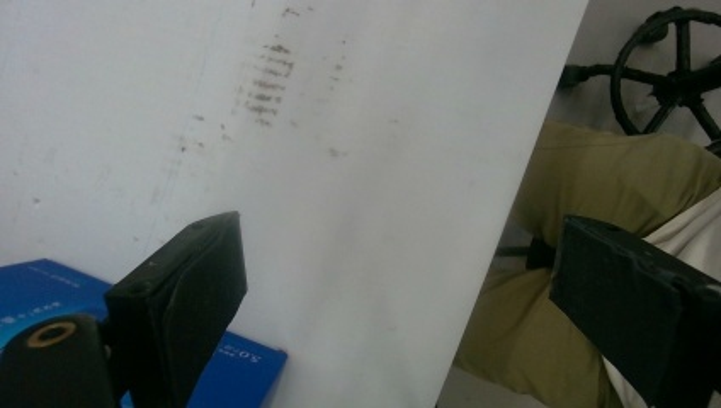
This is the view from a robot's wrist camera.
measured depth of the spot at pixel x=279, y=145: 33cm.
depth reading for the spot at pixel x=221, y=172: 33cm.
depth at the spot at pixel x=490, y=192: 32cm.
